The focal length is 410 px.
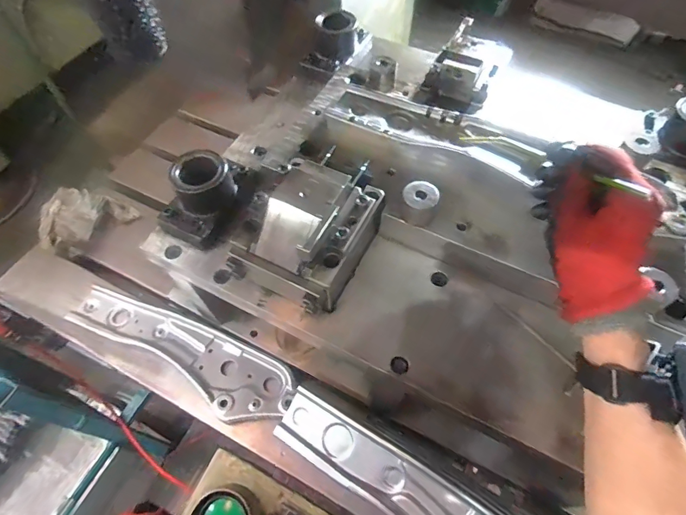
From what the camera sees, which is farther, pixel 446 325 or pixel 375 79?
pixel 375 79

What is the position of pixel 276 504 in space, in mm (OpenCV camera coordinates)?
(-96, 358, 596)

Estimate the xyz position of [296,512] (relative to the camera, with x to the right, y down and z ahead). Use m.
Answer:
(-0.068, 0.366, 0.591)

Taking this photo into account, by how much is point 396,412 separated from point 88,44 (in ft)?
8.57

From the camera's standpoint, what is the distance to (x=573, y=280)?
309 mm

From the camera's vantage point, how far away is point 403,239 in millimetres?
529

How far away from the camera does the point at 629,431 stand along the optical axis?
0.29 meters

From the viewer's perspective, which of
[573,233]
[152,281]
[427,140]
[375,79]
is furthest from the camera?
[152,281]

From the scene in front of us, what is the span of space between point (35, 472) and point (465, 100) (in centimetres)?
125.1

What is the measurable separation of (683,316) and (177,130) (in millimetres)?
1067

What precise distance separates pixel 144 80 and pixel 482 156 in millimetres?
2115

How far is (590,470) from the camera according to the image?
31.5cm

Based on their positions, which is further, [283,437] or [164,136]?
[164,136]

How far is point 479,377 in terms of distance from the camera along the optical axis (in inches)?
18.31

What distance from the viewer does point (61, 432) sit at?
1028 millimetres

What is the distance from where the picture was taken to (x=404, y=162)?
544 millimetres

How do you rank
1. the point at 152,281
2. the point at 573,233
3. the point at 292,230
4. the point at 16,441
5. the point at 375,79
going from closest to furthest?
the point at 573,233
the point at 292,230
the point at 375,79
the point at 152,281
the point at 16,441

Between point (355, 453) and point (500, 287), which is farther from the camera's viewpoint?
point (355, 453)

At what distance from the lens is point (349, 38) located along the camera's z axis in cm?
67.6

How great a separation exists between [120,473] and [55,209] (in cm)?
68.2

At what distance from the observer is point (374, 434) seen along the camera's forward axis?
1.770 feet

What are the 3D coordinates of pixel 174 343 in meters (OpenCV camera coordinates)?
(-0.284, 0.144, 0.692)

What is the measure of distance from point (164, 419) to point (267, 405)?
1332 millimetres
